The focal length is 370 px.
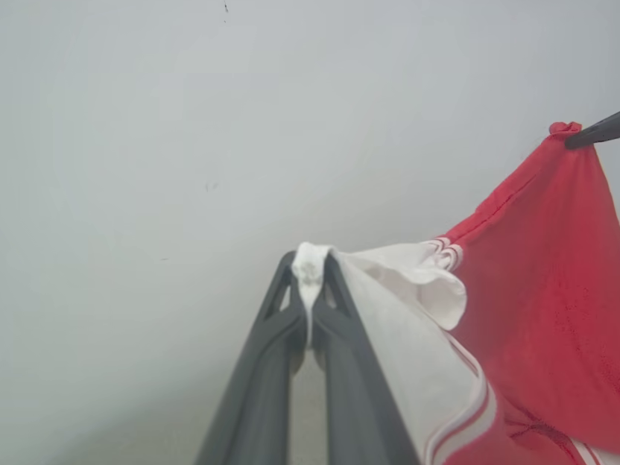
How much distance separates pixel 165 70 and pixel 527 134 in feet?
2.372

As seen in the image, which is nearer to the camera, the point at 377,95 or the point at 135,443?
the point at 135,443

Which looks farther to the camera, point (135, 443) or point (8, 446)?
point (8, 446)

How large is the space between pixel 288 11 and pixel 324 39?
0.068m

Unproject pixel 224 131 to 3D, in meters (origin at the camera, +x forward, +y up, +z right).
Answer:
(0.568, 0.156, -0.130)

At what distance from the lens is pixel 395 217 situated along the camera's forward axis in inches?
28.47

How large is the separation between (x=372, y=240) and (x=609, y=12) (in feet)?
2.378

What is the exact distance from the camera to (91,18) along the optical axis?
0.473 m

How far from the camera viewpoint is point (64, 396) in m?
0.622

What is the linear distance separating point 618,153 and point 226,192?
990 mm

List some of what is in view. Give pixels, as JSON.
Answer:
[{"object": "garment", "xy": [580, 350]}, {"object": "white sleeve", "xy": [308, 264]}]

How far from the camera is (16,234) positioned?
1.713 feet

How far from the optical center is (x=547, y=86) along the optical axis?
74.7 cm

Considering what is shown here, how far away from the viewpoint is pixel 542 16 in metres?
0.690

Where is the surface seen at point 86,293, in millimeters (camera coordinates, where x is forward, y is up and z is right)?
(579, -94, -348)

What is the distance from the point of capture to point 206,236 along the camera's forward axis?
0.610 meters

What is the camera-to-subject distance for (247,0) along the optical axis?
526 mm
